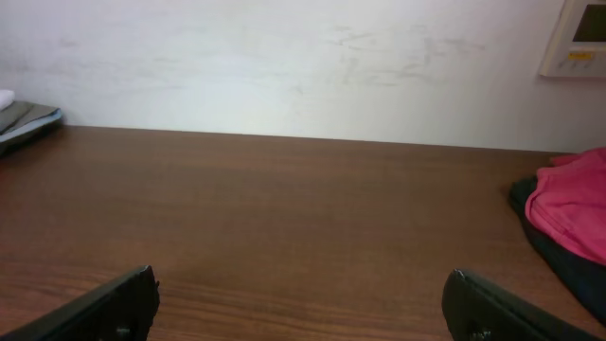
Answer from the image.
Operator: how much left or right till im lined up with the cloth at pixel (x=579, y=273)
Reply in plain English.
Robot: The lateral move that lines the hand up with the cloth at pixel (x=579, y=273) is 28.5 centimetres to the right.
